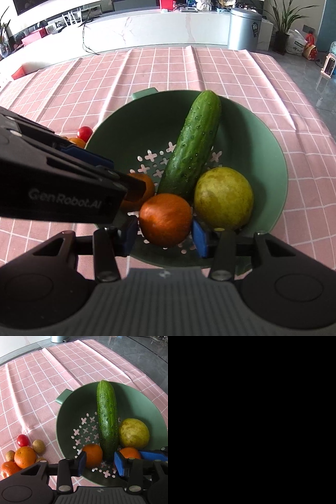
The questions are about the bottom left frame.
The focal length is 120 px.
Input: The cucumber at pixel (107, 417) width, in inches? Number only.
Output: 1.4
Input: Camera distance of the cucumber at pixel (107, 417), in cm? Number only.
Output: 20.8
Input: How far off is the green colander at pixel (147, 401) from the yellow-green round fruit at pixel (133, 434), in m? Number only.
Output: 0.078
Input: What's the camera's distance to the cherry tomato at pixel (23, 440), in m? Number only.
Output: 0.194
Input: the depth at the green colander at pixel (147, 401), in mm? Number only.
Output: 232
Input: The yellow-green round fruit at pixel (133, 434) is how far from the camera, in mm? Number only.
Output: 211
